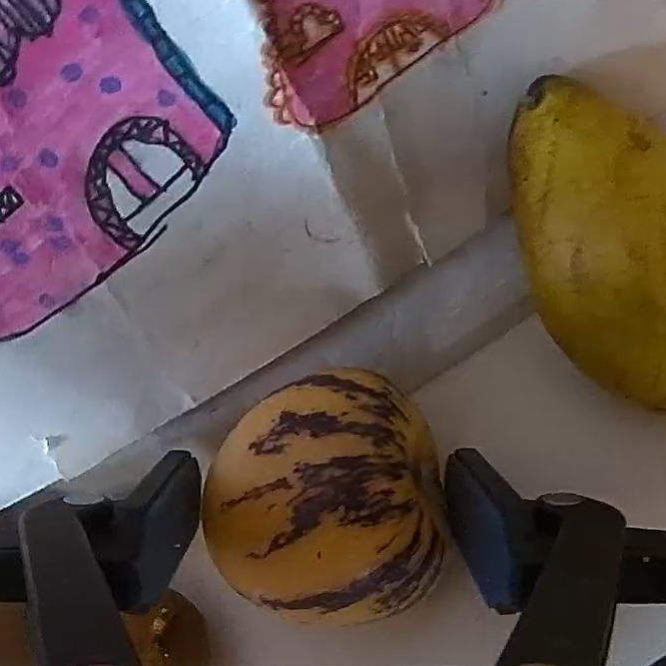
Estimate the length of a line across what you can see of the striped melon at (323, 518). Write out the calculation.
Physical size ~ 4.3 cm
Edges: (306, 377), (336, 624)
Apparent size = sqrt((336 - 306)**2 + (624 - 377)**2) = 249 px
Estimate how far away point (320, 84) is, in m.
0.132
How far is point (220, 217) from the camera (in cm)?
14.3
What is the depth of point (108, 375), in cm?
15.4
